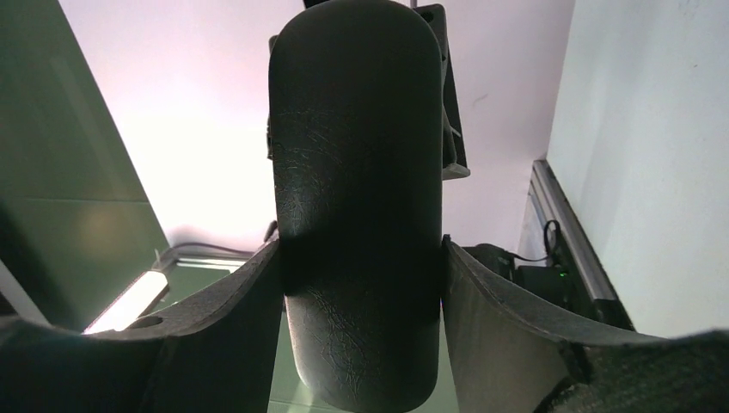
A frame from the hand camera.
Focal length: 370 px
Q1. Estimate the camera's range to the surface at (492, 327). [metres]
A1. 0.09 m

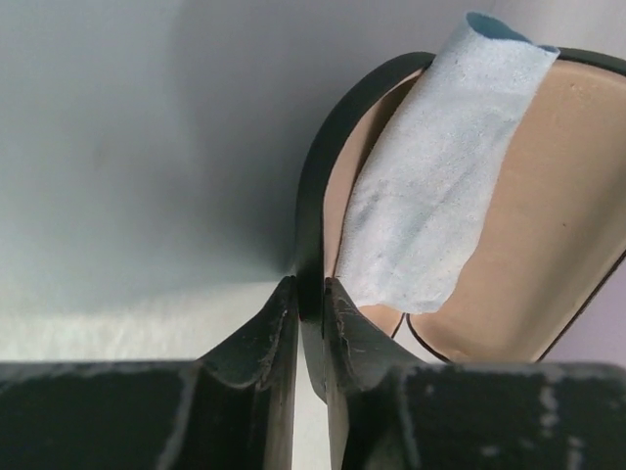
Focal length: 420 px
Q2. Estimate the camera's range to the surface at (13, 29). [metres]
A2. 0.07 m

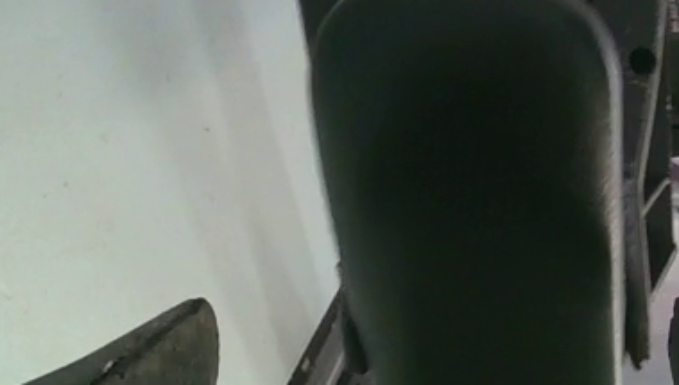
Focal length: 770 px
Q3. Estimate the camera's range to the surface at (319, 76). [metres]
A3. 0.14 m

